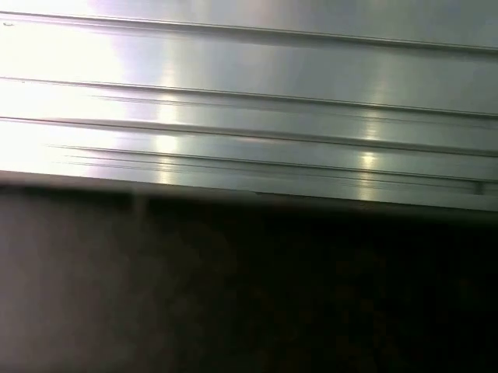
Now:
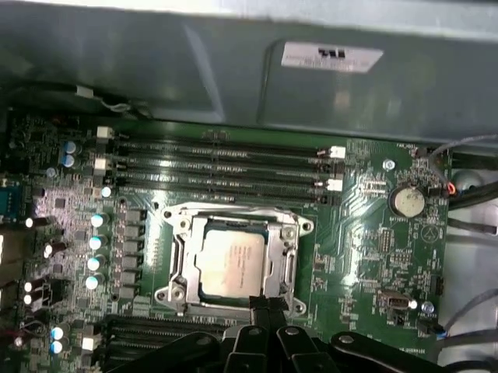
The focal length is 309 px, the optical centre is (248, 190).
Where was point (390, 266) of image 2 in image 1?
out of view
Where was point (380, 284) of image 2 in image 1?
out of view
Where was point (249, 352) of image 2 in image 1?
on the gripper
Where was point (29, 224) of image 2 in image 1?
out of view
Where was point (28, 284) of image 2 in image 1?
out of view
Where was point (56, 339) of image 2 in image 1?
out of view
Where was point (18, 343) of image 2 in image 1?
out of view
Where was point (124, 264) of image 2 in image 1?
out of view
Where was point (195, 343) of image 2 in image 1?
on the gripper
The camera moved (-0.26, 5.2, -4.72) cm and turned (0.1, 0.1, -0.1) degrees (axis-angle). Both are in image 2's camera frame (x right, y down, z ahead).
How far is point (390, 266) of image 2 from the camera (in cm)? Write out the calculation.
Match in image 1: out of view, so can't triangulate
Estimated depth ≈ 20.9 cm
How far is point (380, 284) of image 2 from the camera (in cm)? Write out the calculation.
Match in image 1: out of view, so can't triangulate
Estimated depth ≈ 20.9 cm
